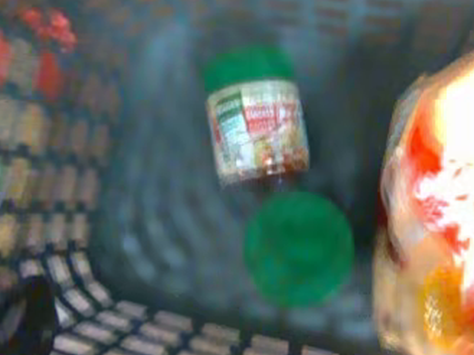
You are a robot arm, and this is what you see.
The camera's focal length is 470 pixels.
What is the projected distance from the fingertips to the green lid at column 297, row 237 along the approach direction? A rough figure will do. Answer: Around 6in forward.
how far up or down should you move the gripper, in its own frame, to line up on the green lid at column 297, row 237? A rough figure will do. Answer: It's 4in down.
